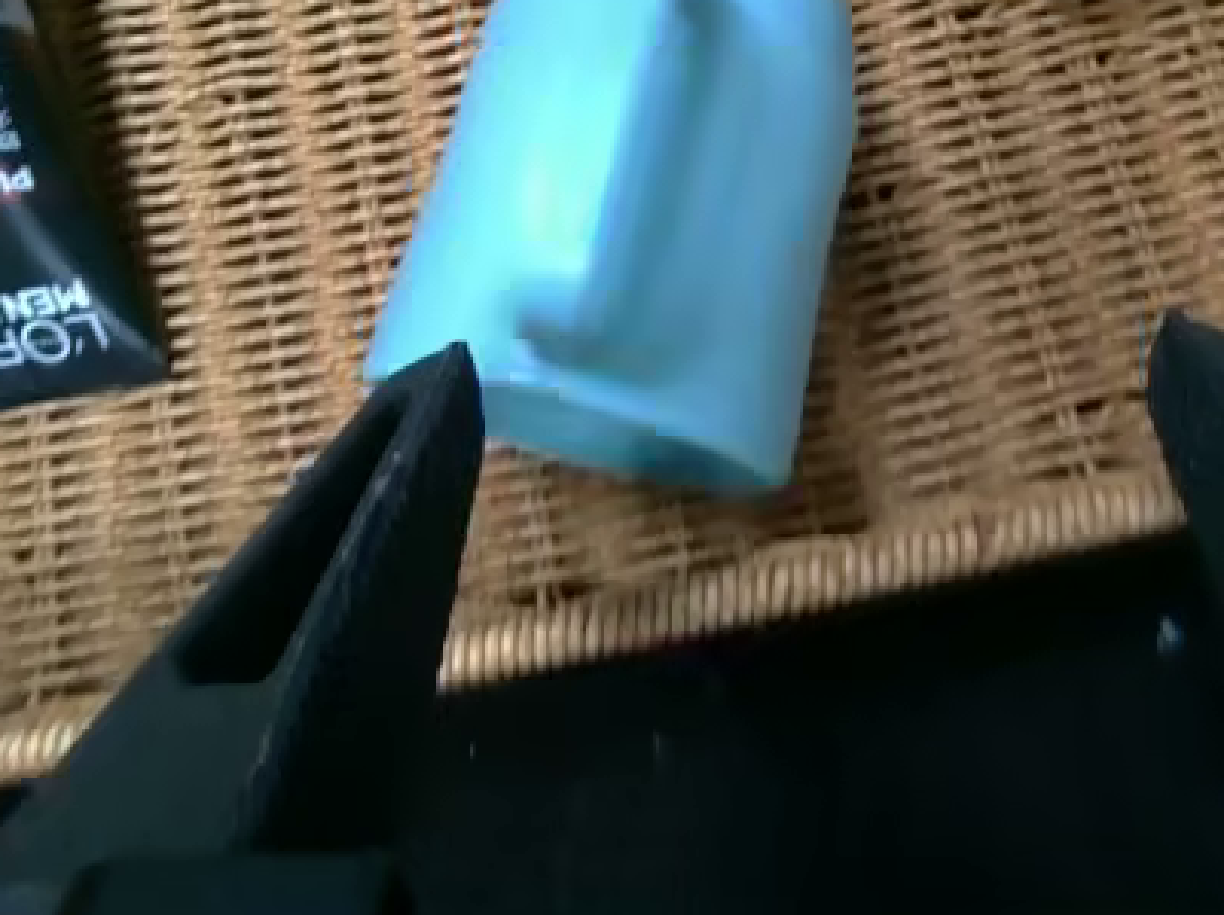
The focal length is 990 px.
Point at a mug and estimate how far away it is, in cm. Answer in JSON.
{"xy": [615, 257], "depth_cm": 13.9}
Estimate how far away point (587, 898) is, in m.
0.212
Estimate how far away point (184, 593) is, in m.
0.221
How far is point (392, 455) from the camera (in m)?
0.102
